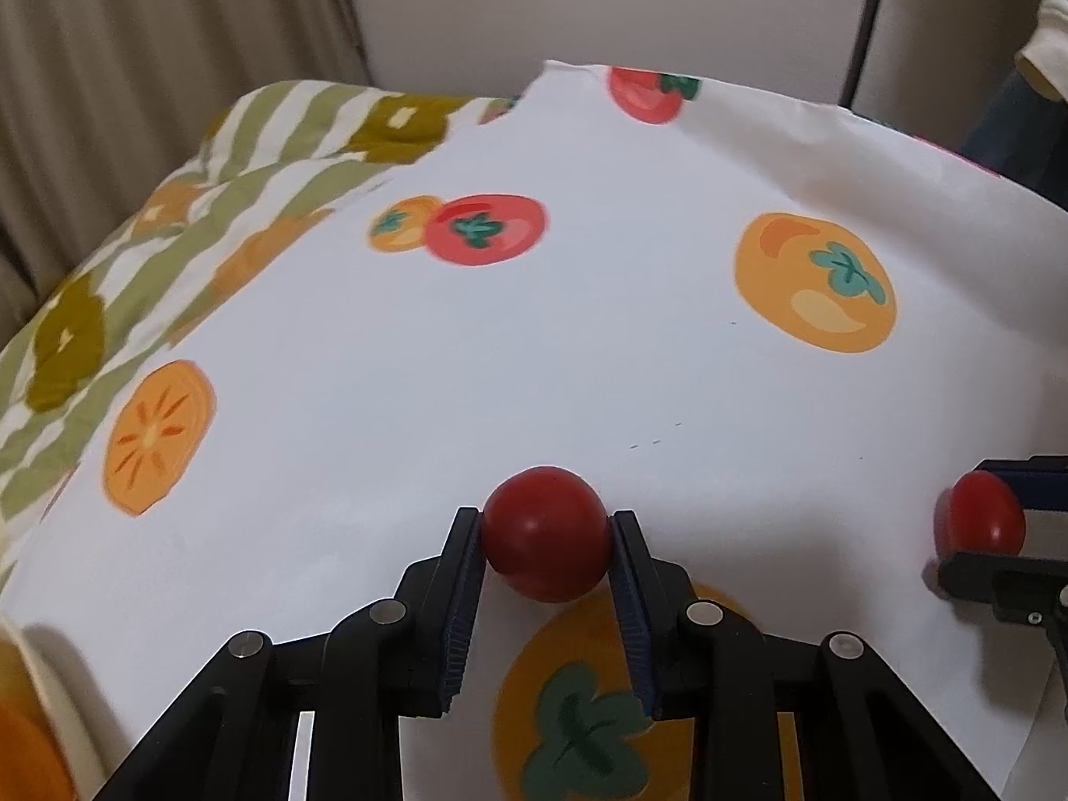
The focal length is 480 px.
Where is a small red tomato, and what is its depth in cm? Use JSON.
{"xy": [544, 523], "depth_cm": 10.4}
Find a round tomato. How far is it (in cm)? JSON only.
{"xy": [479, 228], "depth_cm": 22.2}
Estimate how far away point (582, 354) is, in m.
0.175
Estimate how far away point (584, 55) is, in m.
0.691
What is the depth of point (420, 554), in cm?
13.9
